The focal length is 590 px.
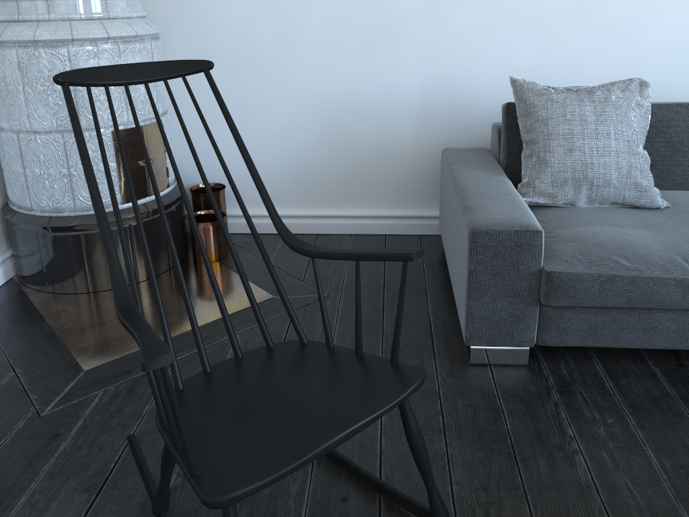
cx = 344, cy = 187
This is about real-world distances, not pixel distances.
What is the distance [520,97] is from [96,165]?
168cm

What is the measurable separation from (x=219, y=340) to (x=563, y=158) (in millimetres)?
1394

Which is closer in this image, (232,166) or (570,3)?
(570,3)

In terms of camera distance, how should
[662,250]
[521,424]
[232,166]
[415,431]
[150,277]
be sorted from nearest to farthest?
[415,431]
[150,277]
[521,424]
[662,250]
[232,166]

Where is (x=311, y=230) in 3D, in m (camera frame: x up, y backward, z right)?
(-0.22, -3.03, -0.17)

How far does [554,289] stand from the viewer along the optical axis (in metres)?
1.78

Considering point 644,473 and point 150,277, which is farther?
point 644,473

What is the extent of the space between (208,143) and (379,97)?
0.88 m

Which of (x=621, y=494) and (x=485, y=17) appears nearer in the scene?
(x=621, y=494)

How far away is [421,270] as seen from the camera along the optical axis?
8.55 ft

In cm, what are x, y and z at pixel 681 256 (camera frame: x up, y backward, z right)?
(-21, -183, 104)

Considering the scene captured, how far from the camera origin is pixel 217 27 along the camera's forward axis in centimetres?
278

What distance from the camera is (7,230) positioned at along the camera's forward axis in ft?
8.61

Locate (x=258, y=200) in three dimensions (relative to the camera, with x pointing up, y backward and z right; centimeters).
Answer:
(-6, -303, -44)

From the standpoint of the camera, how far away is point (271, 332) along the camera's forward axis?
215cm

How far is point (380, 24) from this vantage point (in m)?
2.72

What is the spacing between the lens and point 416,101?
282 centimetres

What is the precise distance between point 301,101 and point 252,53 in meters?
0.32

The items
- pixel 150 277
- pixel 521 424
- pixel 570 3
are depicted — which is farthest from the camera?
pixel 570 3

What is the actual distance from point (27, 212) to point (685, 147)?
2.67 metres

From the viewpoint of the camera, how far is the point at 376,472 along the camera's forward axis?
4.91 ft

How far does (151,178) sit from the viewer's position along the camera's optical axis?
1.41m

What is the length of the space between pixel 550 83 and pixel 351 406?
2069 millimetres
